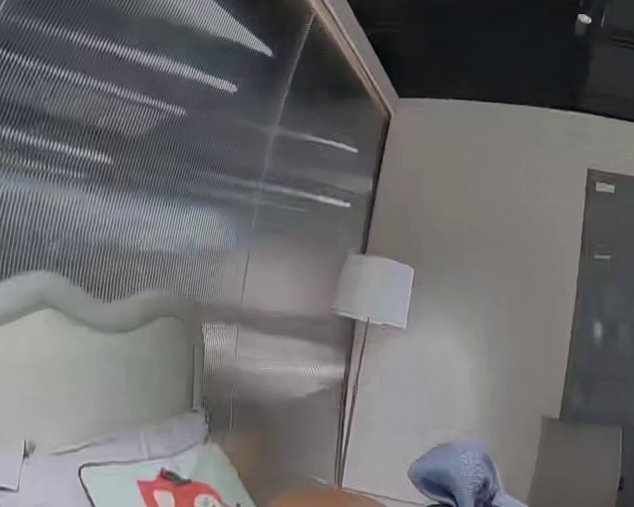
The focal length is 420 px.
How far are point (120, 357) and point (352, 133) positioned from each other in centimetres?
188.7

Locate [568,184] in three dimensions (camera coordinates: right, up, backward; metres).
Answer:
(1.542, 0.502, -2.334)

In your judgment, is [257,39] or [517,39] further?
[517,39]

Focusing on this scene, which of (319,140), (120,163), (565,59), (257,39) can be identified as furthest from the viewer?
(565,59)

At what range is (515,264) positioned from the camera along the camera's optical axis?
7.778 feet

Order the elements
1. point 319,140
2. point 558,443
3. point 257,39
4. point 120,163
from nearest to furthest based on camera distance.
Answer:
point 120,163, point 558,443, point 257,39, point 319,140

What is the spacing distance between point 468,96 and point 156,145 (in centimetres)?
227.1

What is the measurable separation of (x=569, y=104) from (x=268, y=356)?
2.47 metres

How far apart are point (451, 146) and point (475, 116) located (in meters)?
0.28

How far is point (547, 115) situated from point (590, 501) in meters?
2.41

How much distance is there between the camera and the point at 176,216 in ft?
4.47

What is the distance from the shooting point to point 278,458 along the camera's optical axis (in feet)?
6.33

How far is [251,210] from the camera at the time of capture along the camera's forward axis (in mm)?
1731

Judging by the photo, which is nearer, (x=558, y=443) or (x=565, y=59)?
(x=558, y=443)

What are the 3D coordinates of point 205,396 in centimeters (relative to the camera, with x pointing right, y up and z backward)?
(-43.3, -48.9, -148.5)

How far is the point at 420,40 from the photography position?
10.014 feet

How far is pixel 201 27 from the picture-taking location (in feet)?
4.37

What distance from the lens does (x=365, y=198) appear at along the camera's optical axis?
2783mm

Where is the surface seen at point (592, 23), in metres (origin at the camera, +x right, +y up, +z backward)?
(1.245, 1.268, -1.654)

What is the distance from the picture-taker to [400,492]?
233.6 centimetres

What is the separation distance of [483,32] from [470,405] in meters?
2.73

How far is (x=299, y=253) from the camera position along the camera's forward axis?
2.11m

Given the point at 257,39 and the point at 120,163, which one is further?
the point at 257,39
